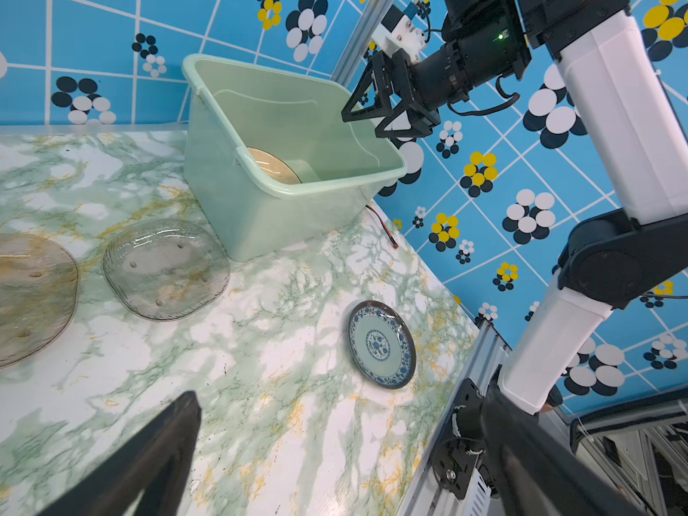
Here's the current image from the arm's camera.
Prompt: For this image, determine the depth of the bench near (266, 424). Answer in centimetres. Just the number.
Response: 38.2

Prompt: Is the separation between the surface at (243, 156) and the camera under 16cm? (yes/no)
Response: no

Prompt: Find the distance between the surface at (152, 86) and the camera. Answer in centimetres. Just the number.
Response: 51.1

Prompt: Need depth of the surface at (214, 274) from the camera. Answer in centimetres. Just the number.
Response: 44.8

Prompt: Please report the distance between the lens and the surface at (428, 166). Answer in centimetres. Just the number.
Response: 76.2

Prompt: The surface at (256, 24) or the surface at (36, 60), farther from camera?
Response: surface at (256, 24)

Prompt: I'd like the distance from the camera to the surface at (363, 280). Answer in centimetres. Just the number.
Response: 63.4

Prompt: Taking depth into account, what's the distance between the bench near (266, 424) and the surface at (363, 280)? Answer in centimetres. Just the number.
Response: 33.0

